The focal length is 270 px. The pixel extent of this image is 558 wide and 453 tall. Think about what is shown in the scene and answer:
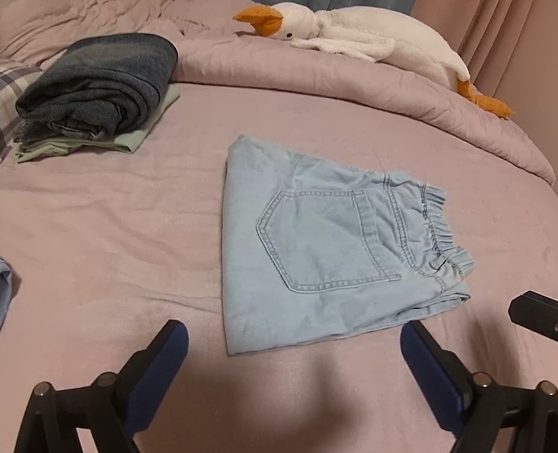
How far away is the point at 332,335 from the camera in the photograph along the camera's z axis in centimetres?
17.2

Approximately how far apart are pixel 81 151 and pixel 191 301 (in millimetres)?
279

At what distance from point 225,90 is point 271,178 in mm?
290

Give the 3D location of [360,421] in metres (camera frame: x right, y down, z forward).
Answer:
(0.055, 0.133, 0.143)

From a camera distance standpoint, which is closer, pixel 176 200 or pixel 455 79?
pixel 176 200

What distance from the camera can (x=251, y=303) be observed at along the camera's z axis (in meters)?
0.18

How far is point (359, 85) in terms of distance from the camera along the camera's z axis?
0.45 metres

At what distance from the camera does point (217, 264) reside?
0.700 ft

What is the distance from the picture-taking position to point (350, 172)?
27.1 centimetres

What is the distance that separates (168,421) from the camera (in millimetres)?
127

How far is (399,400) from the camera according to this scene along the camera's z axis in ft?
0.51

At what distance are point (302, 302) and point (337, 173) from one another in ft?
0.47

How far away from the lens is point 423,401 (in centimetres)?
15.3

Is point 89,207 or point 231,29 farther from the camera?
point 231,29

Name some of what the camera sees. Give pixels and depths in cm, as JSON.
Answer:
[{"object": "dark blue garment", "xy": [104, 85], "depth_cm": 23.5}, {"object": "pink bedspread", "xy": [91, 242], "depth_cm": 20.3}, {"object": "rumpled quilt", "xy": [340, 80], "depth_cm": 44.6}, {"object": "plush white goose", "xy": [366, 36], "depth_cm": 53.1}, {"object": "light blue pants", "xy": [322, 250], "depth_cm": 21.9}]

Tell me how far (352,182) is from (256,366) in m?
0.19

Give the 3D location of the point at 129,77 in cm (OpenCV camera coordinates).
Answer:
(-18.1, -18.3, 25.0)

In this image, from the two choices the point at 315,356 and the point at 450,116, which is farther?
the point at 450,116
